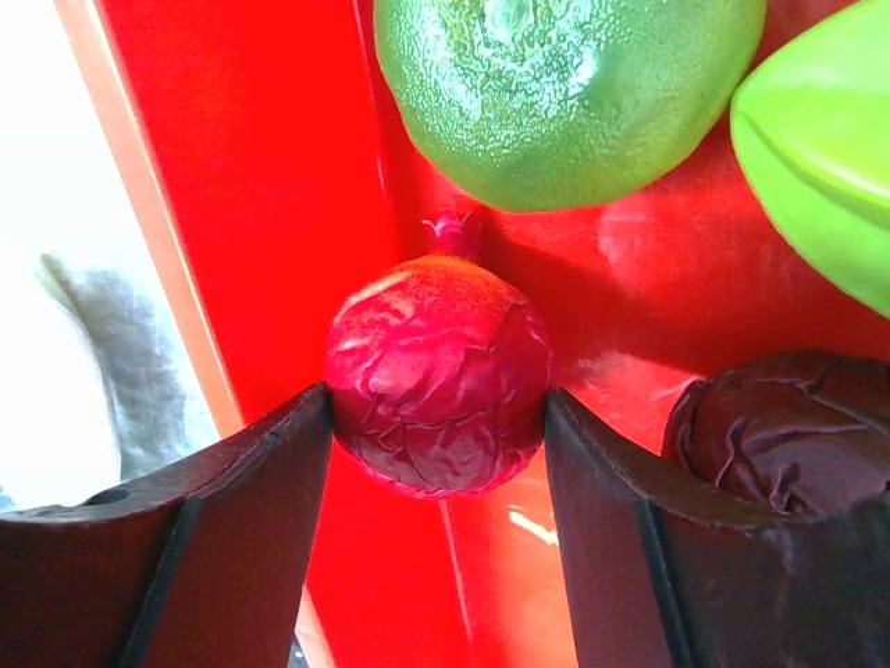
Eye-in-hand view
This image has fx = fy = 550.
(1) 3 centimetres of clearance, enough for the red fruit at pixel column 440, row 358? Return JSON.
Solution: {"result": false}
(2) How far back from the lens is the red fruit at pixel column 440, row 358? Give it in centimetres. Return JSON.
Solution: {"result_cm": 12.5}
